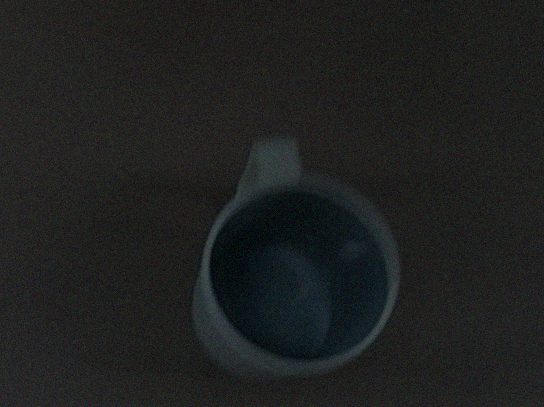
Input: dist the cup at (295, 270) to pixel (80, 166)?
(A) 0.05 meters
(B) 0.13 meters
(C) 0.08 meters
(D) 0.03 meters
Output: B
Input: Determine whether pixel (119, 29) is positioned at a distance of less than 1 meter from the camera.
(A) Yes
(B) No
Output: A
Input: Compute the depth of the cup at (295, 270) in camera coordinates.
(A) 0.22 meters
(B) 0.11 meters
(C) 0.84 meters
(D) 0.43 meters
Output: D
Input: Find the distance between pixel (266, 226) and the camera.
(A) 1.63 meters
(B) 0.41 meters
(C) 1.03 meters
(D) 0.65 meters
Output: B
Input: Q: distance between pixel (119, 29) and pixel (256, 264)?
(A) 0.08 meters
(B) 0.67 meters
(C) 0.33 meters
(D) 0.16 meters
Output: D
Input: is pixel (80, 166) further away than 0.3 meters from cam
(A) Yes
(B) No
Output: A
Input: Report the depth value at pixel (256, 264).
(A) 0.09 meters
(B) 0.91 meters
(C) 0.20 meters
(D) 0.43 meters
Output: D
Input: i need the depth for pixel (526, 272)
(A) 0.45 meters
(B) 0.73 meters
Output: A
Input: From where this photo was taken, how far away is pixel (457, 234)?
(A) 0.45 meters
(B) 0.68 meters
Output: A
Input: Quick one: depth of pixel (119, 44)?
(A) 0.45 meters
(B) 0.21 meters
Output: A
